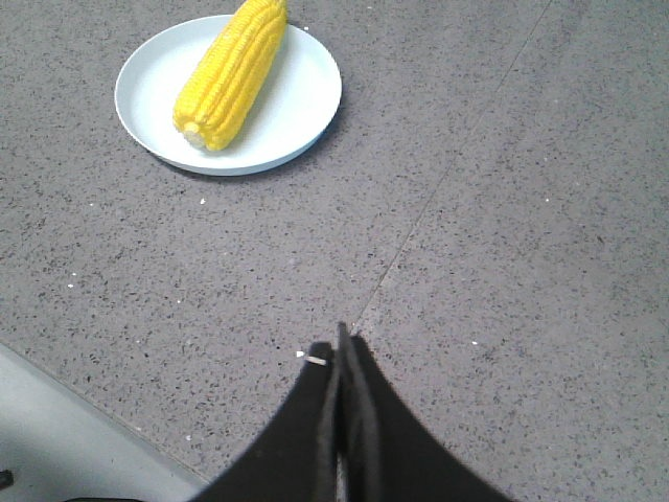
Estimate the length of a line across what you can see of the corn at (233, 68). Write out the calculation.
Actual size: about 4.8 cm
Edges: (204, 54), (261, 83)
Size in the image = sqrt((261 - 204)^2 + (83 - 54)^2) = 64 px
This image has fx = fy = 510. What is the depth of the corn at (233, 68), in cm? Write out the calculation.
Distance = focal length * actual size / size in the image = 510 * 4.8 / 64 = 38.2 cm
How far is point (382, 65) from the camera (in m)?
0.48
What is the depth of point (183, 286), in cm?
34.9
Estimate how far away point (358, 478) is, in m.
0.07
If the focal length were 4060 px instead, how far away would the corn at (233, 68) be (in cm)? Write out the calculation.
Distance = focal length * actual size / size in the image = 4060 * 4.8 / 64 = 304.5 cm
